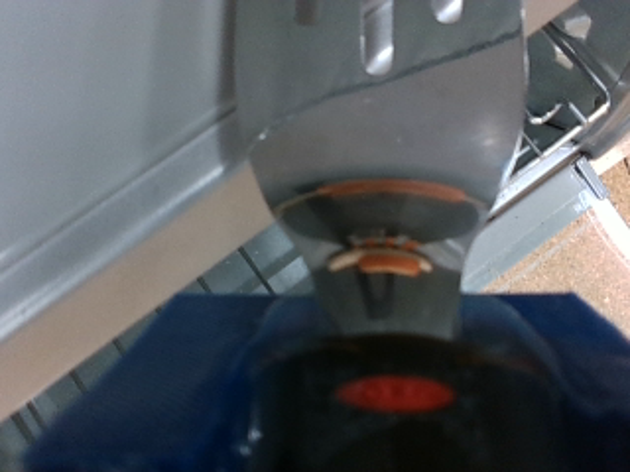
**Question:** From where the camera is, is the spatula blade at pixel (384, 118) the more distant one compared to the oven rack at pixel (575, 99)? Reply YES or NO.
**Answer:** NO

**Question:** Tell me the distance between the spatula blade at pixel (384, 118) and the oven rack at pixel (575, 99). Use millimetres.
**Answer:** Somewhere around 163 millimetres.

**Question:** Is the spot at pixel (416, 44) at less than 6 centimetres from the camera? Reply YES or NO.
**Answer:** NO

